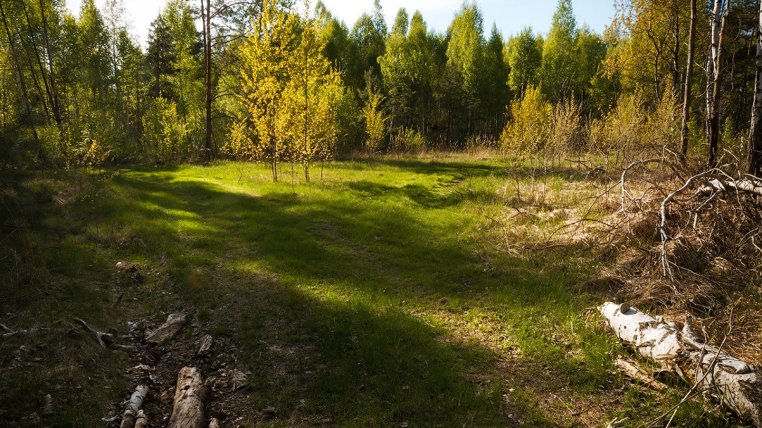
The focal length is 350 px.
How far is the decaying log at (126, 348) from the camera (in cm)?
390.8
